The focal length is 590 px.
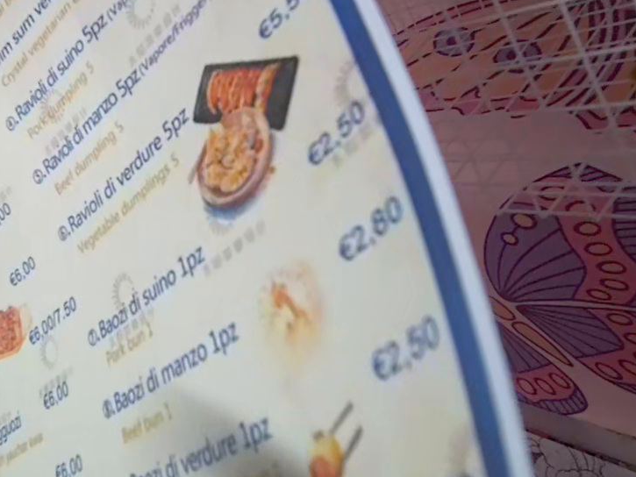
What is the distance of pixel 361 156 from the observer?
90 millimetres

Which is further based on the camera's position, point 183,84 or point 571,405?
point 571,405

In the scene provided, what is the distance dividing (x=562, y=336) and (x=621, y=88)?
206 mm

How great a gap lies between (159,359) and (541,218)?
1.244 ft

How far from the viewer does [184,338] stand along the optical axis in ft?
0.390

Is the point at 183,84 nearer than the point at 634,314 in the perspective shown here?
Yes

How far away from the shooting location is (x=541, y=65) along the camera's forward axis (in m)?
0.385

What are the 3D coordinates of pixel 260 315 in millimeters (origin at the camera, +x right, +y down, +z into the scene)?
(-11, 12, 106)

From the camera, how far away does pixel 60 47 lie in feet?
0.428

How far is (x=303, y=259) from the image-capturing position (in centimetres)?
9.9

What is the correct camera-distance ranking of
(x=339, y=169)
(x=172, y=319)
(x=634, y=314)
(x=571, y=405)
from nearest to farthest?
(x=339, y=169) < (x=172, y=319) < (x=634, y=314) < (x=571, y=405)

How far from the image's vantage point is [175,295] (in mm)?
119

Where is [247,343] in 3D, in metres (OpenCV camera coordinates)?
(-0.013, 0.017, 0.109)

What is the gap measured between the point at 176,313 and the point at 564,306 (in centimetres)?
42.8

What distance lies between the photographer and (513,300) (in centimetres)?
52.7

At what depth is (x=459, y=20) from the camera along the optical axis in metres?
0.392

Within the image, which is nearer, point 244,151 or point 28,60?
point 244,151

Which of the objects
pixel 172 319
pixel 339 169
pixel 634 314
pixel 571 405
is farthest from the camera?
pixel 571 405

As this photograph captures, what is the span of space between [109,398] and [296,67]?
0.283 feet

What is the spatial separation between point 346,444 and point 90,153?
79 mm

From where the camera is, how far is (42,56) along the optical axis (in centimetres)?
13.5

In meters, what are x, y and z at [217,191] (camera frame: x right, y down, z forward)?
(-0.018, -0.008, 0.108)

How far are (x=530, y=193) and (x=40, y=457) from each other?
371mm
